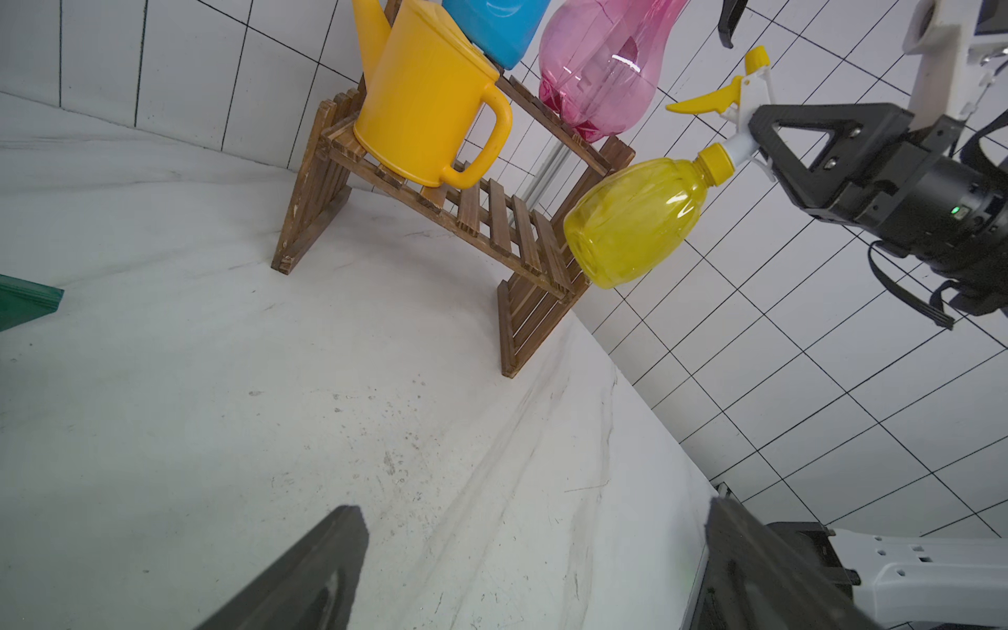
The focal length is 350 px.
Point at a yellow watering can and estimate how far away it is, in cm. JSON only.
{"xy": [428, 75], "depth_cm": 28.8}
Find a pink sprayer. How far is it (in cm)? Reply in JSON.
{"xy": [604, 38], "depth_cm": 34.5}
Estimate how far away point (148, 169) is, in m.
0.339
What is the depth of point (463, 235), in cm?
35.0
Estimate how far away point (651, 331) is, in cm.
73.3
